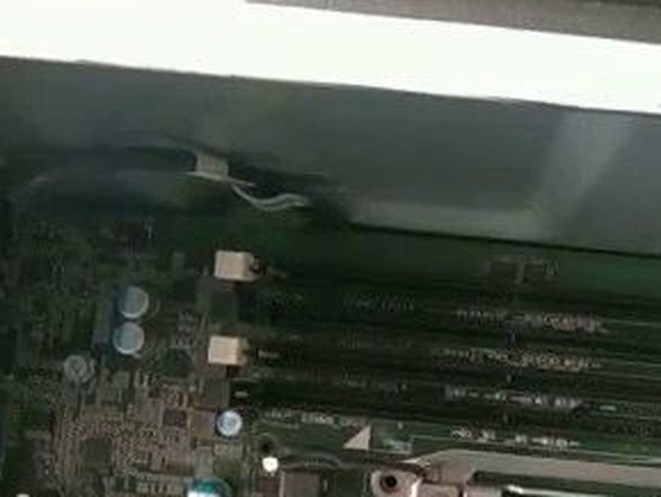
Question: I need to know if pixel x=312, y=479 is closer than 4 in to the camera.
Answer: Nope.

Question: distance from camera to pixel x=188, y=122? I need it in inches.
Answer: ~6.8 in.

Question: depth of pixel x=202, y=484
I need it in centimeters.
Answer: ~22.4 cm.

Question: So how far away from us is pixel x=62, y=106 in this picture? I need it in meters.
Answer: ~0.164 m.

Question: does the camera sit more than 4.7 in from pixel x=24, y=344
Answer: Yep.

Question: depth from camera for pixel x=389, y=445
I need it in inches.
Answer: ~8.9 in.

